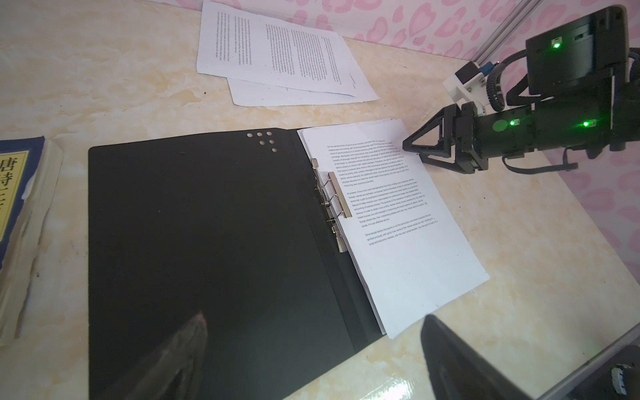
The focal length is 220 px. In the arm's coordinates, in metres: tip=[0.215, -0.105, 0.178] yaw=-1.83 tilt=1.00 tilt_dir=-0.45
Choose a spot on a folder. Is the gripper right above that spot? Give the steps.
Folder: at (214, 234)
Going straight down, the gripper lands at: (264, 332)
Error right in the picture ≈ -0.066 m
Error up in the picture ≈ 0.093 m
Picture right, in the arm's axes = (cos(yaw), sin(yaw)) = (cos(-1.83), sin(-1.83)) = (-0.256, -0.967)
Picture up, in the arm's axes = (-sin(yaw), cos(yaw)) = (0.967, -0.256)
Move = error right · picture right + error up · picture up = -0.066 · (-0.256, -0.967) + 0.093 · (0.967, -0.256) = (0.107, 0.040) m
New position = tip + move = (0.215, -0.105) + (0.107, 0.040) = (0.322, -0.065) m
Distance to move = √(0.107² + 0.040²) = 0.114 m
Lined up (within 0.02 m)? 0.114 ≥ 0.02, so no
